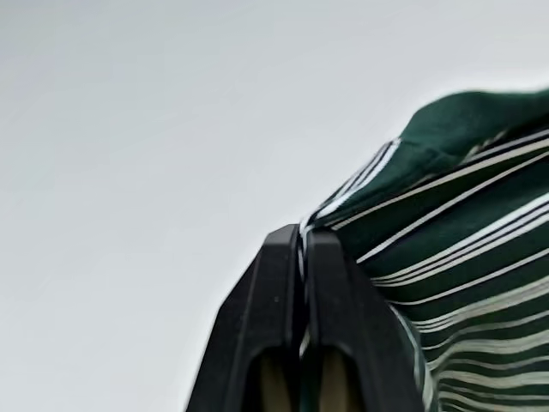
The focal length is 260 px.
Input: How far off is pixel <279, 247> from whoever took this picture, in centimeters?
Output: ~7.4cm
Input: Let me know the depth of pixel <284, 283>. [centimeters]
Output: ~6.3cm
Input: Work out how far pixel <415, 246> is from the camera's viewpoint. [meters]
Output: ~0.089m
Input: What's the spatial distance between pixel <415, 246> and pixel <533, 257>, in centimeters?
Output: ~3.8cm
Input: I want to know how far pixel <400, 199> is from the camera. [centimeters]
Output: ~8.2cm
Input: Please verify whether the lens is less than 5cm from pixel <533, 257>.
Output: No
